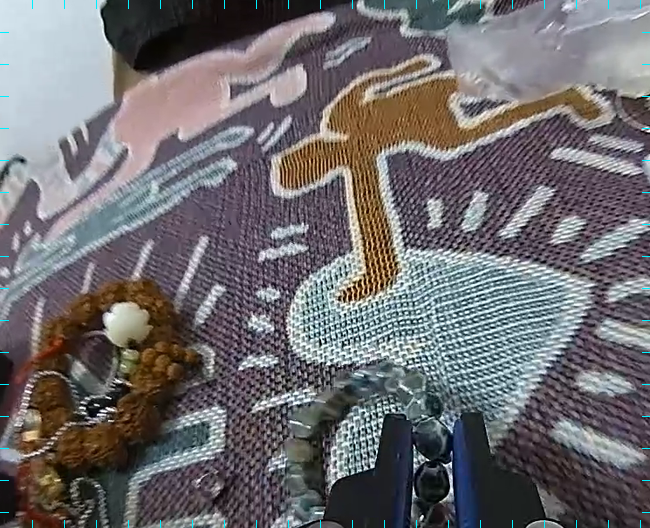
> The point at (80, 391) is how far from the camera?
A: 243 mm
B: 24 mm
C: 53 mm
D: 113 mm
A
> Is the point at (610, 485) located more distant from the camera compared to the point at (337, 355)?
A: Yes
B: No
B
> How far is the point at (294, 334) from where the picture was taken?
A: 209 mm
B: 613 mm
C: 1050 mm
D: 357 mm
A
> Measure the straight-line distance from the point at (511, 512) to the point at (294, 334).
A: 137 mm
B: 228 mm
A
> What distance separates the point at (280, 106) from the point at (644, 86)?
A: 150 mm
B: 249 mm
B
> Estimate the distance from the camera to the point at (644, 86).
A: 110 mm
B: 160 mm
B
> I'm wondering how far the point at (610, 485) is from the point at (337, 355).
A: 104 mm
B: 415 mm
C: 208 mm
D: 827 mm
A
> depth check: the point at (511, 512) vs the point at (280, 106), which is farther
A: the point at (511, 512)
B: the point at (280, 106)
B
